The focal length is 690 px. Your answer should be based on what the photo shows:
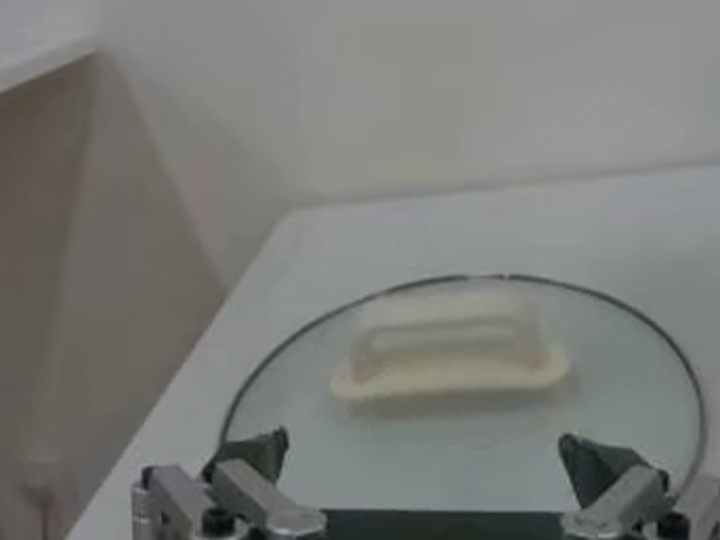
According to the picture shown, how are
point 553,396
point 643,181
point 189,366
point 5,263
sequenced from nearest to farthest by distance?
1. point 553,396
2. point 189,366
3. point 643,181
4. point 5,263

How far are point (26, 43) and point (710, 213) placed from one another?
0.689m

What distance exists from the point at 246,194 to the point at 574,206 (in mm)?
349

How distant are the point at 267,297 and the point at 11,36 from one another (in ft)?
1.386

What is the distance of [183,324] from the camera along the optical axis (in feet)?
2.804

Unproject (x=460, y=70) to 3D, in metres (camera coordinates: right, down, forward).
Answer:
(0.096, -0.188, 0.650)

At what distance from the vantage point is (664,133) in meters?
0.630

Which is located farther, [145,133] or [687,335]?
[145,133]

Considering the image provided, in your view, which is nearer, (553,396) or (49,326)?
(553,396)

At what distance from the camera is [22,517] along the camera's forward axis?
1.093 metres

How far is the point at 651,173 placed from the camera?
63.1 centimetres

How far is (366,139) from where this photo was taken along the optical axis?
27.56 inches

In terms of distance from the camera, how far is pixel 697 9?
1.905ft

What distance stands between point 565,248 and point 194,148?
1.352 feet

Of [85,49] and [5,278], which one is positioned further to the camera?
[5,278]

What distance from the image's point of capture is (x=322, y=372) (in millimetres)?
464

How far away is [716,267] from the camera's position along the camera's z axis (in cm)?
47.9

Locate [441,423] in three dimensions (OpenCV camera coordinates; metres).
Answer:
(0.048, 0.089, 0.399)

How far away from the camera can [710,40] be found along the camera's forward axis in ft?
1.931

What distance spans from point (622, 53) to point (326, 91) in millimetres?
281

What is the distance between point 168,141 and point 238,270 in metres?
0.160

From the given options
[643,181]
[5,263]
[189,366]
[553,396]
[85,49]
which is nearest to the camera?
[553,396]

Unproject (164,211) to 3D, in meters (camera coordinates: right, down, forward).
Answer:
(-0.218, -0.066, 0.790)
